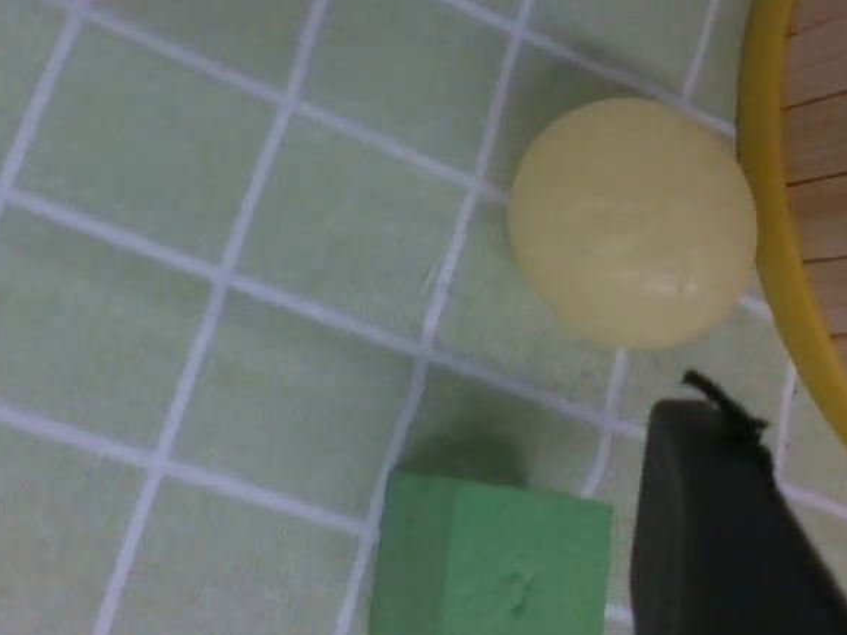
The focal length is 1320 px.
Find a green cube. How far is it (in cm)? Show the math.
Pixel: (487, 607)
Endpoints: (377, 565), (604, 596)
Span in the image = sqrt((604 - 377)^2 + (596 - 565)^2) = 229 px
Actual span: about 4.6 cm
Distance from the camera = focal length * actual span / span in the image = 1320 * 4.6 / 229 = 26.5 cm
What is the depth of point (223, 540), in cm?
26.6
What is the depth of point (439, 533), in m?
0.25
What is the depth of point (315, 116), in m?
0.29
